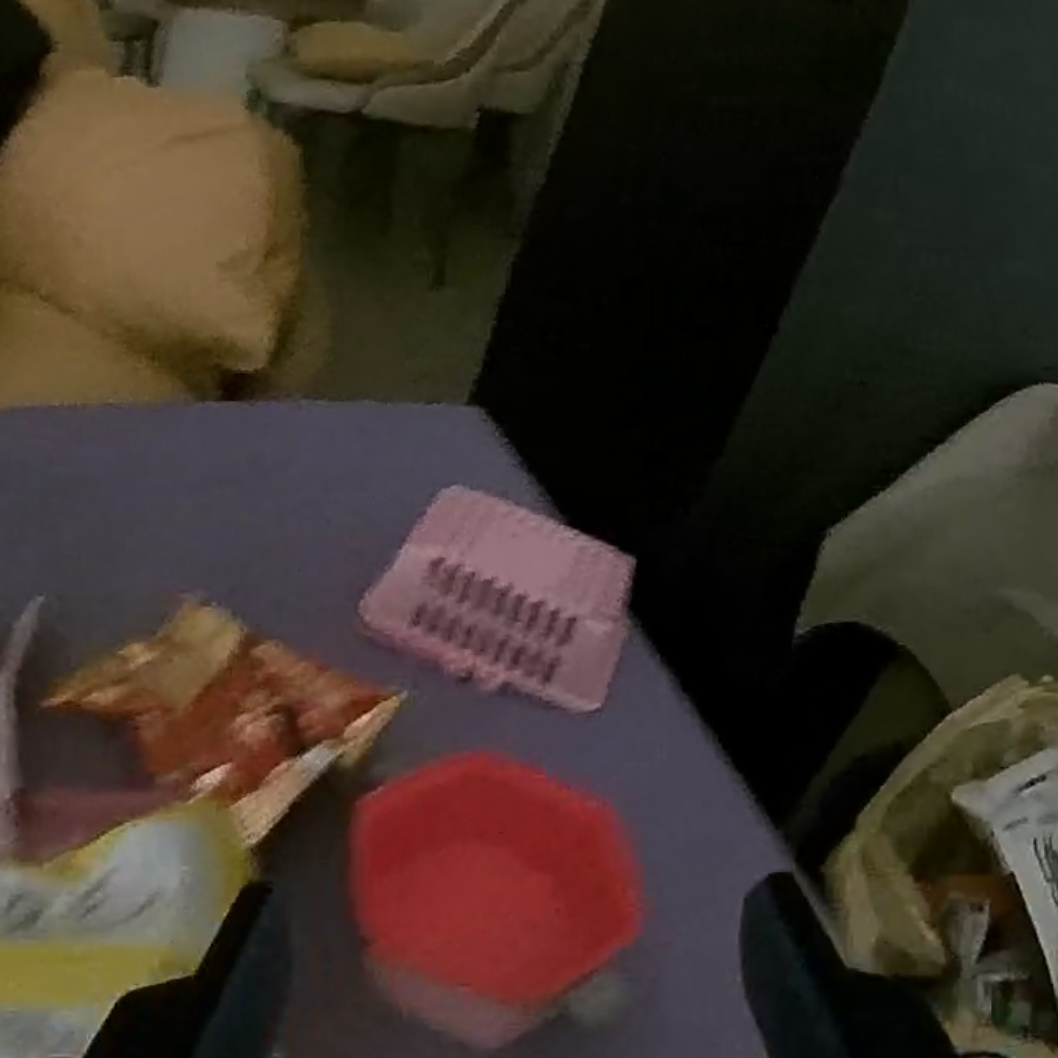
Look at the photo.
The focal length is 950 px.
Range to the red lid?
roughly 212 millimetres

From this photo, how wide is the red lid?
roughly 68 millimetres

